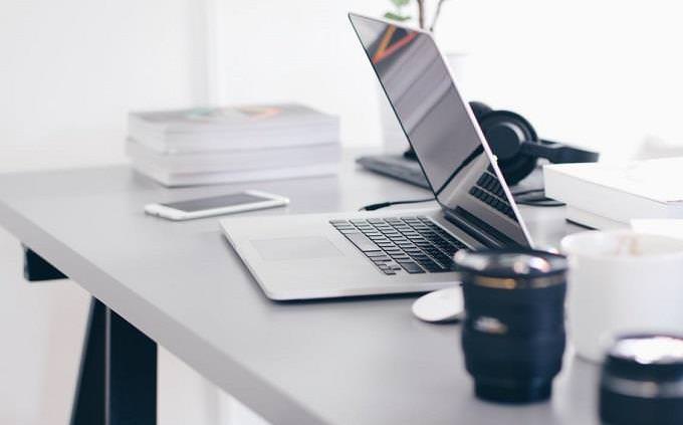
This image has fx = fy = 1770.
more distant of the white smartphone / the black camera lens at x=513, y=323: the white smartphone
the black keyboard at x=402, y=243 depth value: 1.90 metres
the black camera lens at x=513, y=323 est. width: 0.08 metres
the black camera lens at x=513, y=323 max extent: 0.12 metres
